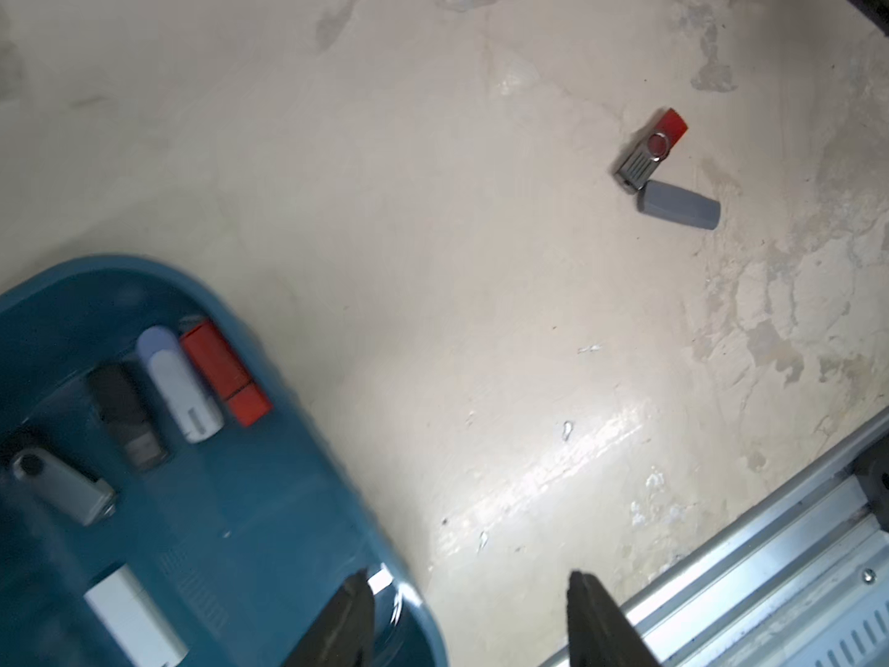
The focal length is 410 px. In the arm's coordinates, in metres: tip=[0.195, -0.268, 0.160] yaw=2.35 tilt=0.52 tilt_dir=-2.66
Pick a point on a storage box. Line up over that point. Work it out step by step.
Storage box: pixel (273, 526)
Spot straight below the gripper: (435, 460)
Gap right in the image ~ -0.088 m
Gap up in the image ~ -0.031 m
Image right, in the arm's axes = (cos(yaw), sin(yaw)) = (cos(2.35), sin(2.35)) = (-0.703, 0.711)
Image up, in the arm's axes = (-sin(yaw), cos(yaw)) = (-0.711, -0.703)
Move = gap right * image right + gap up * image up = -0.088 * (-0.703, 0.711) + (-0.031) * (-0.711, -0.703) = (0.084, -0.041) m
Goal = tip + move = (0.195, -0.268) + (0.084, -0.041) = (0.279, -0.309) m
Distance to move = sqrt(0.084**2 + (-0.041)**2) = 0.093 m
Already lined up (within 0.02 m)? 0.093 >= 0.02, so no
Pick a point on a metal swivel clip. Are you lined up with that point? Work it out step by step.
Metal swivel clip: pixel (650, 150)
Spot straight below the gripper: (435, 460)
Gap right in the image ~ 0.132 m
Gap up in the image ~ 0.176 m
Image right, in the arm's axes = (cos(yaw), sin(yaw)) = (cos(2.35), sin(2.35)) = (-0.703, 0.711)
Image up, in the arm's axes = (-sin(yaw), cos(yaw)) = (-0.711, -0.703)
Move = gap right * image right + gap up * image up = 0.132 * (-0.703, 0.711) + 0.176 * (-0.711, -0.703) = (-0.218, -0.030) m
Goal = tip + move = (0.195, -0.268) + (-0.218, -0.030) = (-0.023, -0.298) m
Distance to move = sqrt((-0.218)**2 + (-0.030)**2) = 0.220 m
Lined up (within 0.02 m)? 0.220 >= 0.02, so no
